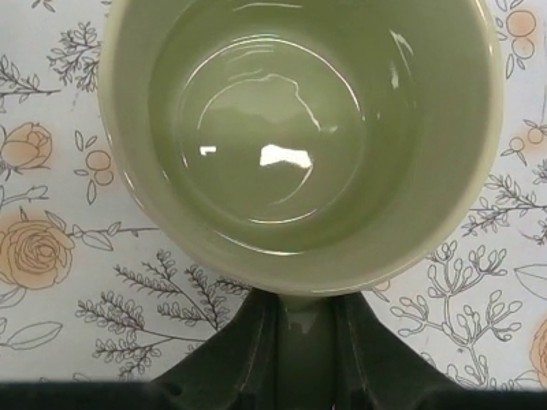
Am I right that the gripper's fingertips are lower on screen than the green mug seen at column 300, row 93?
yes
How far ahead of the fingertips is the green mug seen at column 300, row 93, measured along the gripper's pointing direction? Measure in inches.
1.8 in
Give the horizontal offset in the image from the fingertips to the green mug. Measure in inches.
left: 0.1 in
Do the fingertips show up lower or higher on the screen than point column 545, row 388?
higher
